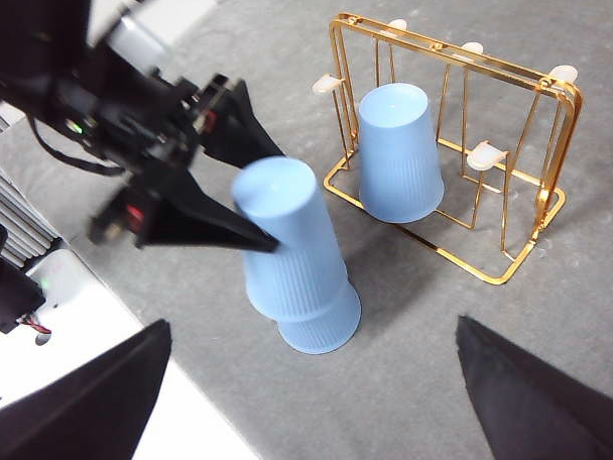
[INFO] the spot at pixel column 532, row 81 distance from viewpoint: 319 mm
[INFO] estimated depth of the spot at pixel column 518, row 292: 406 mm
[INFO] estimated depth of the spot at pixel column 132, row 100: 265 mm
